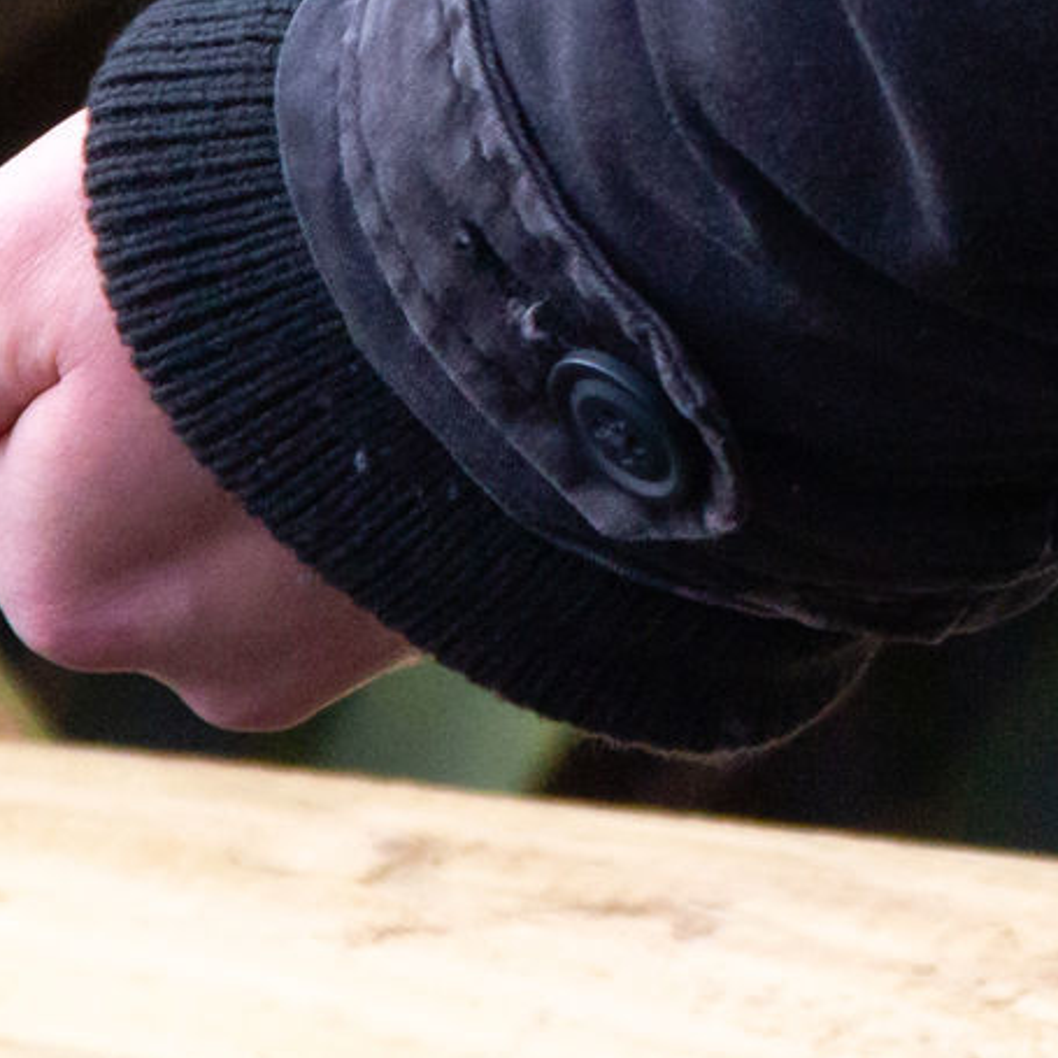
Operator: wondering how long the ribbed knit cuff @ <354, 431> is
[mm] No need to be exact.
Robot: 91
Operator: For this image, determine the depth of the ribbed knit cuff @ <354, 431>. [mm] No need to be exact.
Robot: 471
